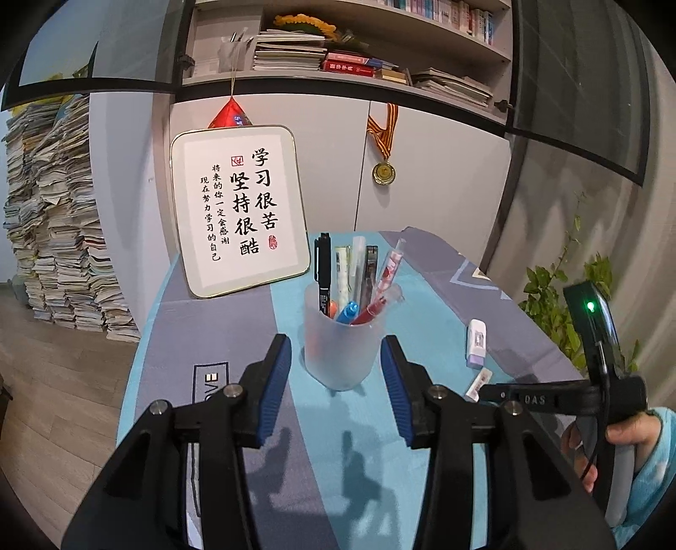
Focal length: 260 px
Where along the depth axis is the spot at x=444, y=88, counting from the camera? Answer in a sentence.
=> It's 65 cm away.
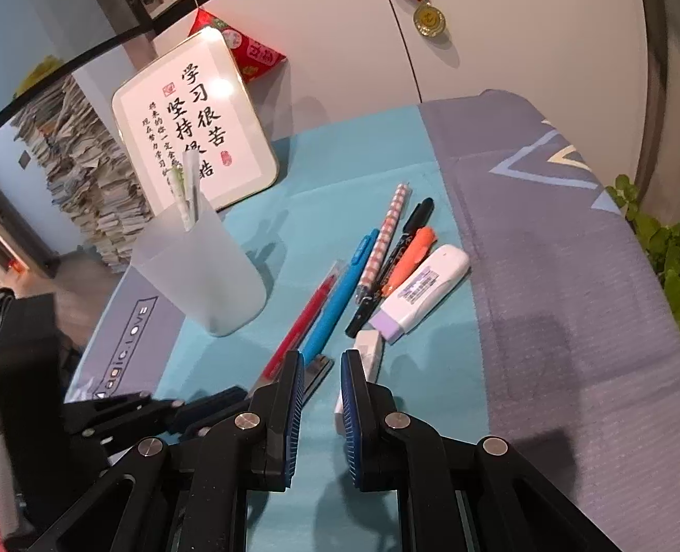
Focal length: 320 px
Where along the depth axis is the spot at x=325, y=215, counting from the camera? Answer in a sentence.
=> It's 30 cm away.
